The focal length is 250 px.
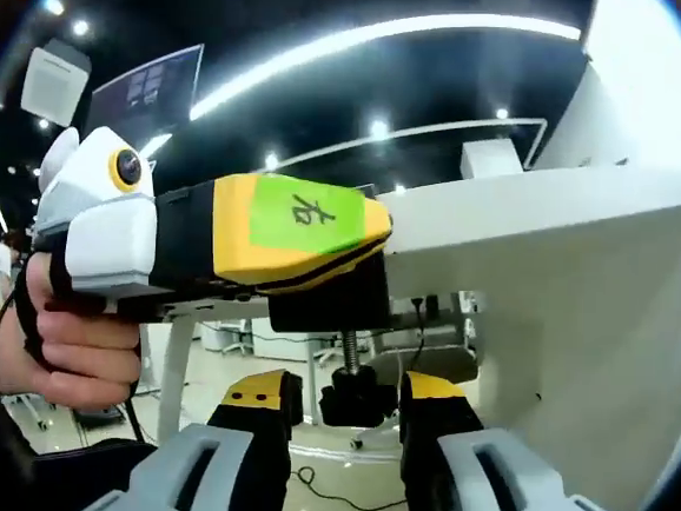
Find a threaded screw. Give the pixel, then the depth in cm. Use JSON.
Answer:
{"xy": [349, 350], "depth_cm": 10.0}

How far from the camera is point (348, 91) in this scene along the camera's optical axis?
7.702 ft

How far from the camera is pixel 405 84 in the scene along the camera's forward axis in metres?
2.240

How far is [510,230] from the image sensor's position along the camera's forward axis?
0.247 feet

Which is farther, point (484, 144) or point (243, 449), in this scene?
point (484, 144)

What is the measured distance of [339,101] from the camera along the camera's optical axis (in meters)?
2.494

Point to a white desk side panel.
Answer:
(596, 359)

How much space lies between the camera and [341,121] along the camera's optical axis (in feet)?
9.160

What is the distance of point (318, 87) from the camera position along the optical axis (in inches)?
89.32

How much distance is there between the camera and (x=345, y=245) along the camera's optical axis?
6.2cm

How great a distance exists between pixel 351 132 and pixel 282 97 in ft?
3.404

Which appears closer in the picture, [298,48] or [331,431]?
[331,431]

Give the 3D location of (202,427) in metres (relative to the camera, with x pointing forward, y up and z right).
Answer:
(0.054, -0.053, -0.043)

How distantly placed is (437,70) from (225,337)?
404.7 centimetres

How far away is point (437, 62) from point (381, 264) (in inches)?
115.63

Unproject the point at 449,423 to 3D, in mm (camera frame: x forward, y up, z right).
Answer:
(59, -53, 34)

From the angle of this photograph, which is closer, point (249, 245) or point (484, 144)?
point (249, 245)

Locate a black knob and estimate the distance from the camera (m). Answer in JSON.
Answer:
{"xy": [358, 400], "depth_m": 0.091}

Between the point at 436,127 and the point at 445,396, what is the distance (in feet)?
11.290

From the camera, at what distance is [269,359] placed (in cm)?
262.6
